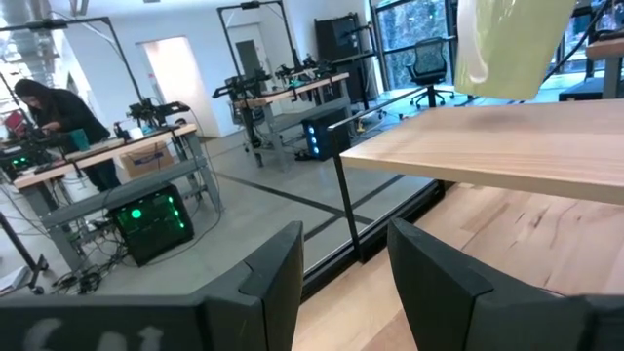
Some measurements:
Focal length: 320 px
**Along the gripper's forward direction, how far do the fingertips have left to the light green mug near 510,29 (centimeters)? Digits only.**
18.9

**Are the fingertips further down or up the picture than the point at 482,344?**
up

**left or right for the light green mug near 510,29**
right

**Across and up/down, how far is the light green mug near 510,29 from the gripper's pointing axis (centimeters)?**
right by 15.1 and up by 8.3

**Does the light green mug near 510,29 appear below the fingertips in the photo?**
no

